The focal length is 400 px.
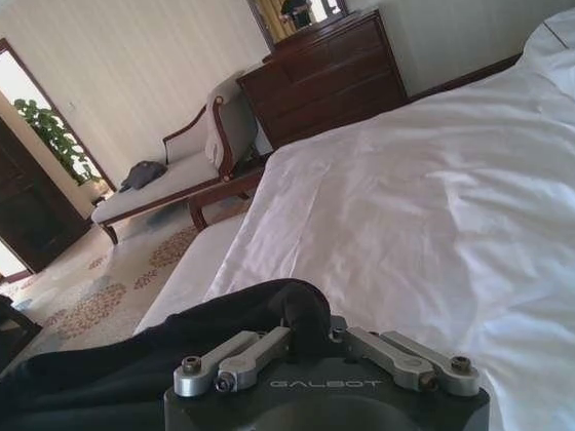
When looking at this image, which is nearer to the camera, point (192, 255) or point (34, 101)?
point (192, 255)

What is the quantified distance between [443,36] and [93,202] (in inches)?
175.69

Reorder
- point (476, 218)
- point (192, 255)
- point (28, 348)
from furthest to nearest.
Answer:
point (28, 348) > point (192, 255) > point (476, 218)

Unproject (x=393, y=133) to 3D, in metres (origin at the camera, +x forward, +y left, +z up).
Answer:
(1.404, -0.369, 0.283)

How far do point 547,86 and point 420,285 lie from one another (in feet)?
2.817

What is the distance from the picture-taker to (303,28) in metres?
3.305

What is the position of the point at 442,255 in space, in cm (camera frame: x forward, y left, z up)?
(78.5, -30.4, -7.8)

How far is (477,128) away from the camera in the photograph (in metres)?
1.146

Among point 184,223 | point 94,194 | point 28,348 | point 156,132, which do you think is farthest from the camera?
point 94,194

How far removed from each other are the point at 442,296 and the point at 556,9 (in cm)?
321.8

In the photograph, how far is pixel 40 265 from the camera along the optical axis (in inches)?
176.17

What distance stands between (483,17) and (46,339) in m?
4.017

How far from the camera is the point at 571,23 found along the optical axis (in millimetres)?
1222

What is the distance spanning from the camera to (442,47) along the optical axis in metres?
3.205

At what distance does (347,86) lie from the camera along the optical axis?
3.040 metres

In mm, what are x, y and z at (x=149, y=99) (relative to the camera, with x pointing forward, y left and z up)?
(3934, 1335, 1125)

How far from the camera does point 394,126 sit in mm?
1456

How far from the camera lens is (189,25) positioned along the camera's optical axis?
3.505 metres

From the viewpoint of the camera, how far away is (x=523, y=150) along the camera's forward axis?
3.087ft

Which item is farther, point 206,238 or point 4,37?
point 4,37

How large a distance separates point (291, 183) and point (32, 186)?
14.209 ft

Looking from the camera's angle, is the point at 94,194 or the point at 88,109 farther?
the point at 94,194

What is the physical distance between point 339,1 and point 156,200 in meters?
2.240
